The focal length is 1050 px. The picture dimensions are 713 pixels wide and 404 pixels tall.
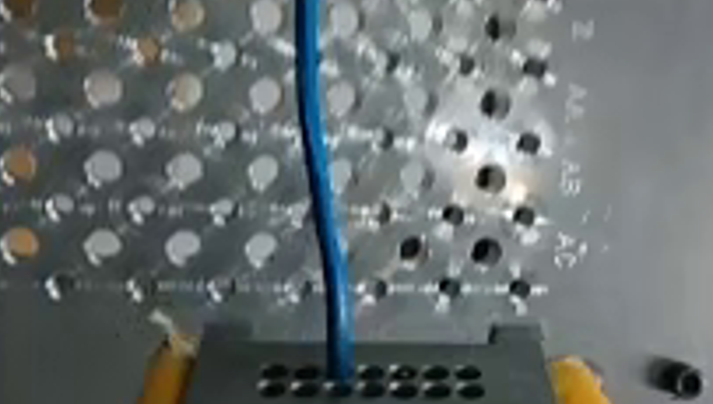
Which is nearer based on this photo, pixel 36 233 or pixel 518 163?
pixel 36 233

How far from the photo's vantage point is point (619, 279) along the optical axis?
29.1cm

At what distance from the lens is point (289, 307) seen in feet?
0.903

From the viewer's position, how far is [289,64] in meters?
0.268

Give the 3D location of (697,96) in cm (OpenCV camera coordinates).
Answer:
(9.3, -2.9, 28.9)

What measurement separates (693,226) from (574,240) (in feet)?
0.114

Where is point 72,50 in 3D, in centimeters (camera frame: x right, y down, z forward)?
(-6.9, -3.7, 25.9)

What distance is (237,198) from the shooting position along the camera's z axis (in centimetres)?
26.9

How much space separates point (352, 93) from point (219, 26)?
0.038 m

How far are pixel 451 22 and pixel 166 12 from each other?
7.2cm

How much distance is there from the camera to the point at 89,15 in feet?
0.848

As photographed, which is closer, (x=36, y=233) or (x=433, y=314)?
(x=36, y=233)

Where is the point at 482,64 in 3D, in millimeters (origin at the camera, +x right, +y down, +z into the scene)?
(33, -36, 277)

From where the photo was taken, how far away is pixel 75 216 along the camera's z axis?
263 millimetres

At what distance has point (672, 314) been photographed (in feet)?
0.969

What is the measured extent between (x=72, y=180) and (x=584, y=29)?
138 mm

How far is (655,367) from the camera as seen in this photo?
29.7 centimetres

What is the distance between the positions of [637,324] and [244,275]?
0.111m

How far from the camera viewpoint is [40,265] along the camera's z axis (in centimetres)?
26.3

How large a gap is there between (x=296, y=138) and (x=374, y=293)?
46 millimetres
